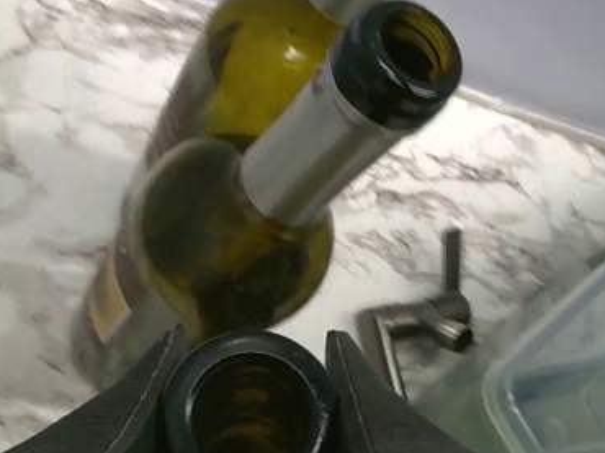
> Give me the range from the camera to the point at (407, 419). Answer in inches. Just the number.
3.6
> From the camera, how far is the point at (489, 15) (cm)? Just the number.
53.8
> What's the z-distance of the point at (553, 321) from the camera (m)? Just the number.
0.377
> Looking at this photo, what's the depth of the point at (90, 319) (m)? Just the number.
0.295
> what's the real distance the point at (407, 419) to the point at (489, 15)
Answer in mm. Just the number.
508
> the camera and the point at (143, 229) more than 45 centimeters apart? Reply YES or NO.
NO
